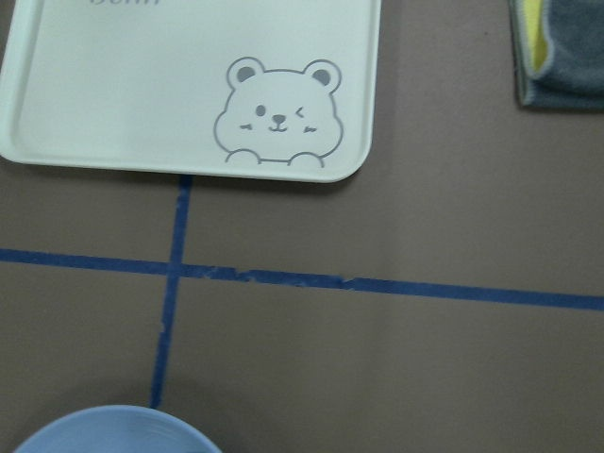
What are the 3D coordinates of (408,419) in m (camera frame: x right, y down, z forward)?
(0.075, 0.138, 0.310)

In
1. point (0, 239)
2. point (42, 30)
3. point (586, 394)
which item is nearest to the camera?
point (586, 394)

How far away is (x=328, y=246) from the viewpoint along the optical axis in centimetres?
33.3

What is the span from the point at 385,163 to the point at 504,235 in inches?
4.07

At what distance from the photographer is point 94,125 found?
35.9 cm

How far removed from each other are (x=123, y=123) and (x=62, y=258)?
0.118 metres

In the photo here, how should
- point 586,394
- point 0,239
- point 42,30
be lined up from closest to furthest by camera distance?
point 586,394 < point 0,239 < point 42,30

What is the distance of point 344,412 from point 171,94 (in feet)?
0.927

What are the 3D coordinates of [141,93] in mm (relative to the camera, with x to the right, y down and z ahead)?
(-134, -109, 361)

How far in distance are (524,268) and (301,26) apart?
258 millimetres

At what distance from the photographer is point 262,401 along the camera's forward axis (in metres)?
0.318

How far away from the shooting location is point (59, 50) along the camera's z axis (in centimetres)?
37.3

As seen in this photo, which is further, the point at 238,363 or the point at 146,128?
the point at 146,128

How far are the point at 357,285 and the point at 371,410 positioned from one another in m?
0.089

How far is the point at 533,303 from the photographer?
0.316 m

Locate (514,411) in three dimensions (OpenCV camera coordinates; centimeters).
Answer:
(14.9, 13.1, 30.6)

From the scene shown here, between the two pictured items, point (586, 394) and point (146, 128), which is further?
point (146, 128)

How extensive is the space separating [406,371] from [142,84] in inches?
12.11

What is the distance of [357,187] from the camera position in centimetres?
33.8

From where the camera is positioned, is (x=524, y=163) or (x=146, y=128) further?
(x=146, y=128)

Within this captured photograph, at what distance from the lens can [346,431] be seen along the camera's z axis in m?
0.312

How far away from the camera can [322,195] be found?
0.339 m

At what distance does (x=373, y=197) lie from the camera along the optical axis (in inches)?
13.24
